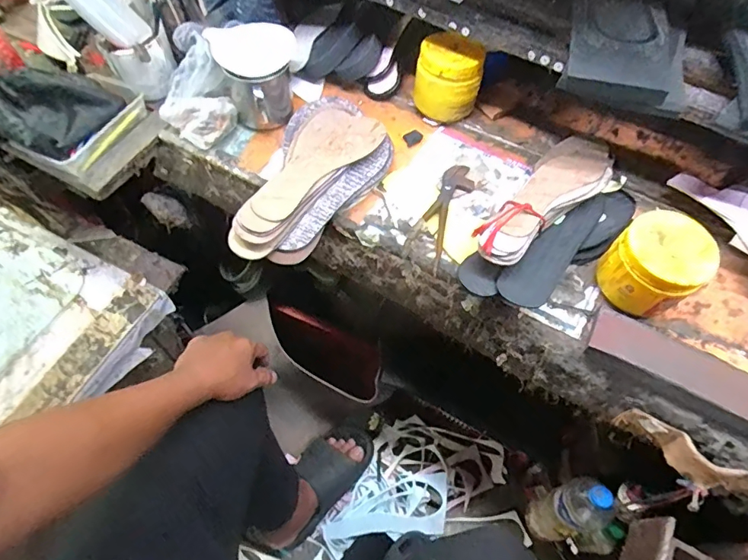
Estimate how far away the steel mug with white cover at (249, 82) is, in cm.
70.0
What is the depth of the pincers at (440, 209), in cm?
63.6
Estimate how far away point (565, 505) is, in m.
0.771
